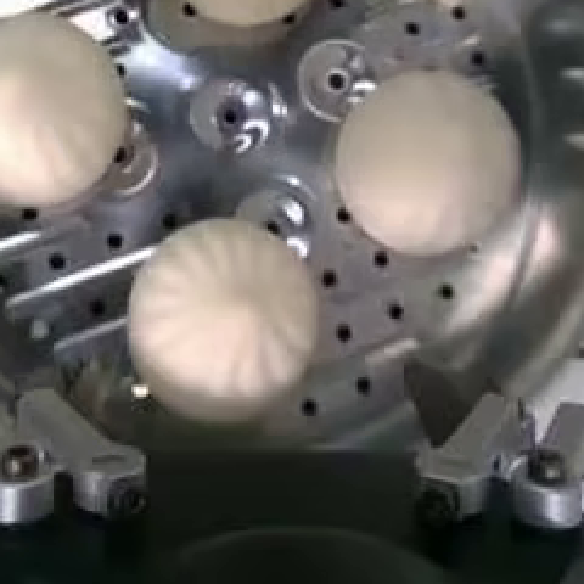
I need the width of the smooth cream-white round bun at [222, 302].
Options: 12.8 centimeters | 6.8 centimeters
6.8 centimeters
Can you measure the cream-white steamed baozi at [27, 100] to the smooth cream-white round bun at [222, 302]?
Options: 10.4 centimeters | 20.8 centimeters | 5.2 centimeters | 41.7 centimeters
10.4 centimeters
